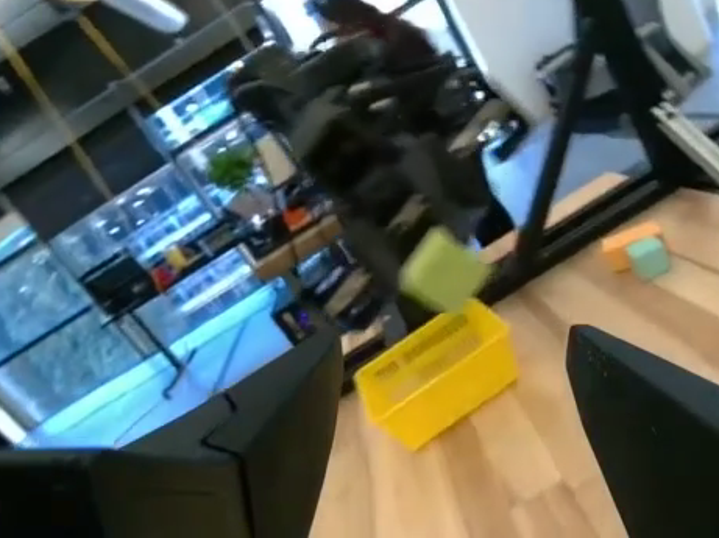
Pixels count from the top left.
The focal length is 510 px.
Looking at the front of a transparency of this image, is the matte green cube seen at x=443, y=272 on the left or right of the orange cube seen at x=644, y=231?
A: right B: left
B: left
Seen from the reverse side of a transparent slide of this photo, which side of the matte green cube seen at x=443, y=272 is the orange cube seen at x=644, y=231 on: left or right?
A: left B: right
A: left
